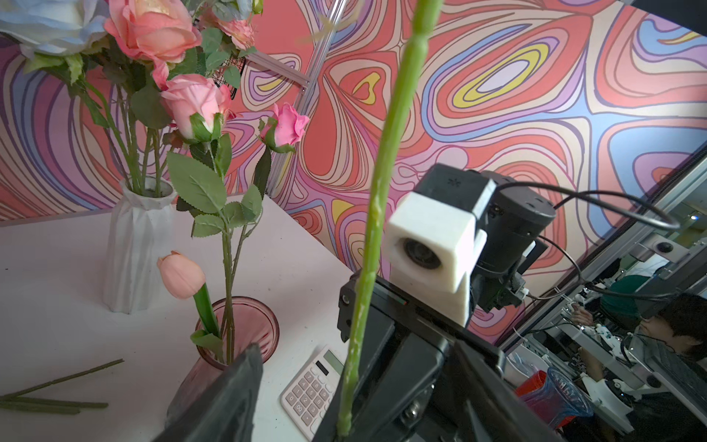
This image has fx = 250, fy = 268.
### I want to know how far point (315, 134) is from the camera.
~95.4 cm

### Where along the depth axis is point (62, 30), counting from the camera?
~18.6 cm

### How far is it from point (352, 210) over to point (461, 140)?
~42.6 cm

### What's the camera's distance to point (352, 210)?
~93.3 cm

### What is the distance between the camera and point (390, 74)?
~79.5 cm

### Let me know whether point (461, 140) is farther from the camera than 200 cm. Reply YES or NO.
NO

